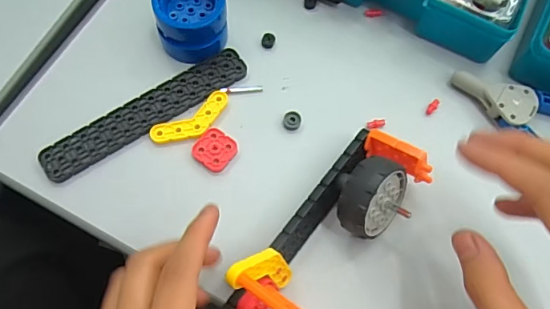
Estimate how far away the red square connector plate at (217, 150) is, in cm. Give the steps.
Edges: (198, 137), (230, 161)
True span ≈ 2.7 cm
Apparent span = √((230 - 198)² + (161 - 137)²) = 40 px
Focal length ≈ 450 px
Distance from the camera = focal length · true span / apparent span = 450 · 2.7 / 40 = 30.4 cm
